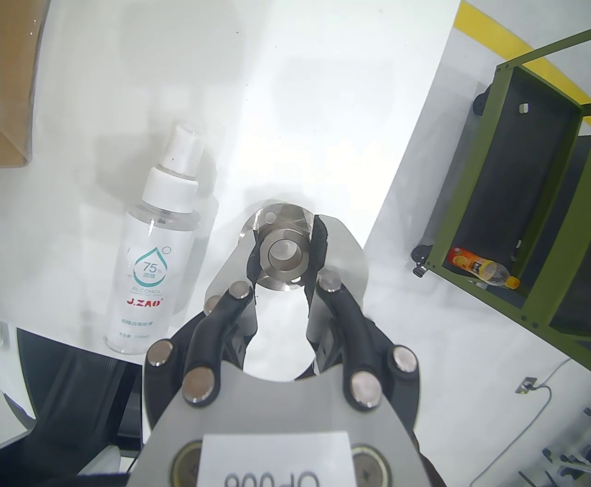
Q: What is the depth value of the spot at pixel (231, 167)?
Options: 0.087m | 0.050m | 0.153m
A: 0.153m
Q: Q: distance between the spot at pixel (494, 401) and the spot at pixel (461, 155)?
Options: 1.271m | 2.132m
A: 1.271m
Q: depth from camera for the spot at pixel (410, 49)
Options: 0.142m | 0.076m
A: 0.142m
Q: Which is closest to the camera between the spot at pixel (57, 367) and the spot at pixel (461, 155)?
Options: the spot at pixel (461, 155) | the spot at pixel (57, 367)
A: the spot at pixel (57, 367)
